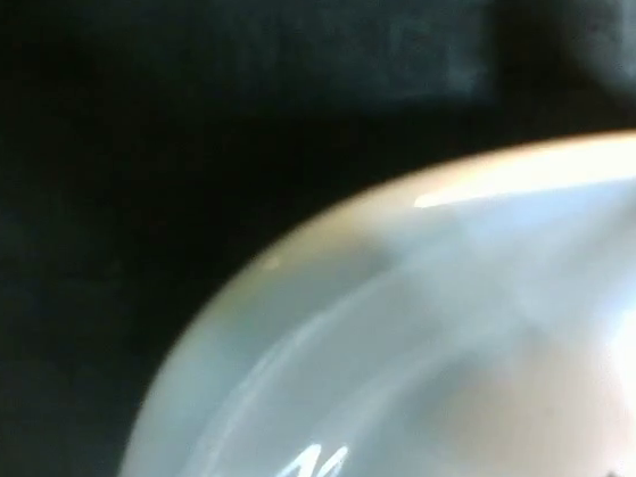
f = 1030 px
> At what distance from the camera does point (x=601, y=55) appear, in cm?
~13.7 cm
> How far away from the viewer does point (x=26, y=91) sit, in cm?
~13.4 cm
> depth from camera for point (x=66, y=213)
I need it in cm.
~13.8 cm
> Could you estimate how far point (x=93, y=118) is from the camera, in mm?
~135 mm
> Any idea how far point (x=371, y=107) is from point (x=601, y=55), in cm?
~3.0 cm
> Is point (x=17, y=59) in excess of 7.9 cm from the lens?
yes
